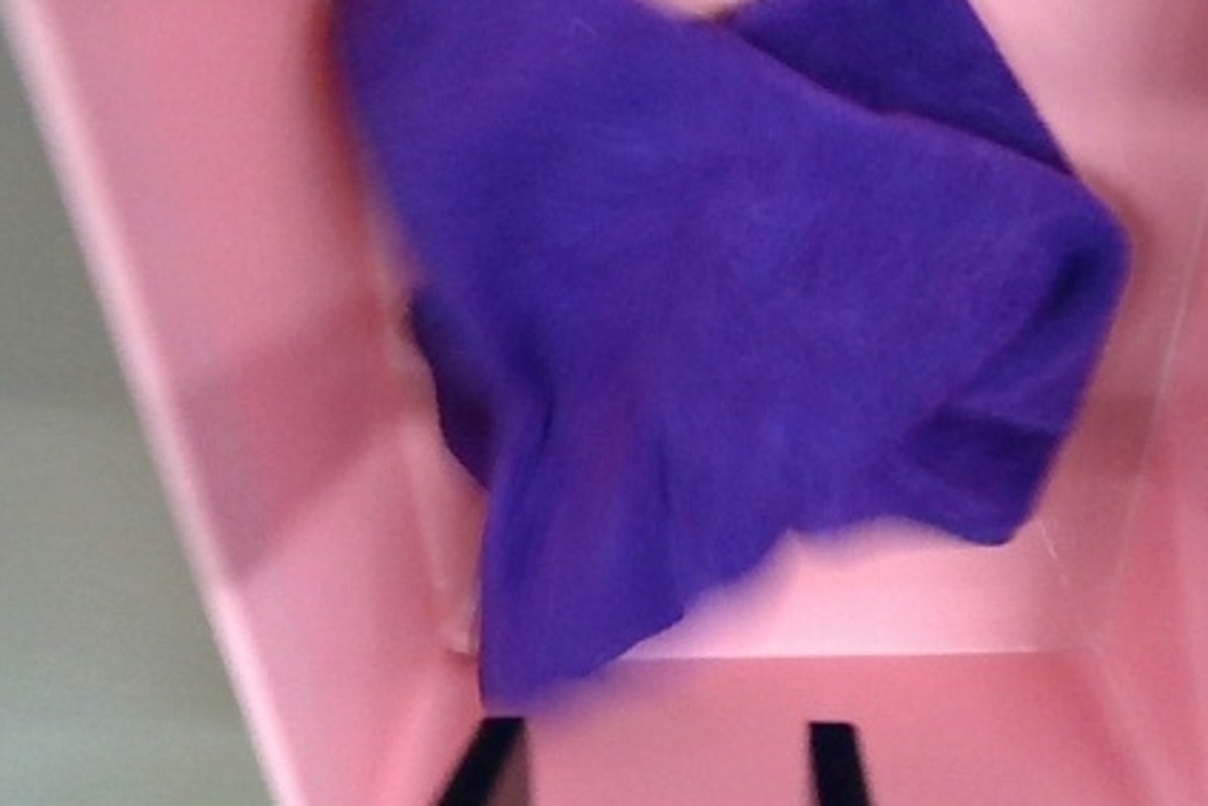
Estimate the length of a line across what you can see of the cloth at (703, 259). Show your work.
Actual size: about 17.4 cm
Endpoints: (416, 326), (1068, 175)
Size in pixels = sqrt((1068 - 416)^2 + (326 - 175)^2) = 669 px
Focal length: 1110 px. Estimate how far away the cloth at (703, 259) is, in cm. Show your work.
Depth = focal length * actual size / size in pixels = 1110 * 17.4 / 669 = 28.9 cm
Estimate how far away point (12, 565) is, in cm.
34.6
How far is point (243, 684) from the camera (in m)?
0.236
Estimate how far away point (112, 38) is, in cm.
17.9
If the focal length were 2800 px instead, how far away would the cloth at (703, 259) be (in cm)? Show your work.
Depth = focal length * actual size / size in pixels = 2800 * 17.4 / 669 = 72.8 cm
